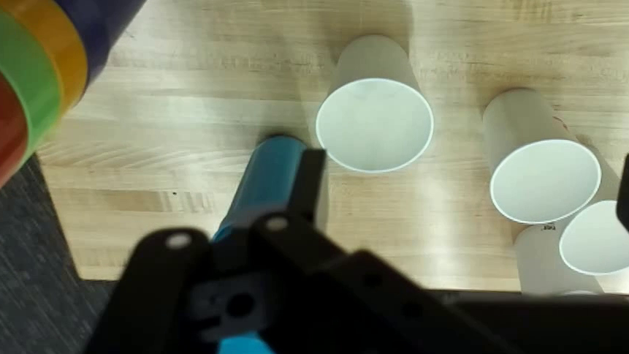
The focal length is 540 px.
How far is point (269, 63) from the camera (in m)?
0.432
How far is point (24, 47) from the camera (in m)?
0.227
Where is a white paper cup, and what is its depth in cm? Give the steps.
Location: (375, 123)
Edges: (331, 88), (432, 128)
Size in pixels = sqrt((432 - 331)^2 + (128 - 88)^2) = 109 px
Real size ≈ 7.3 cm
Depth = focal length * real size / size in pixels = 540 * 7.3 / 109 = 36.2 cm
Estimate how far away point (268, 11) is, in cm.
41.0
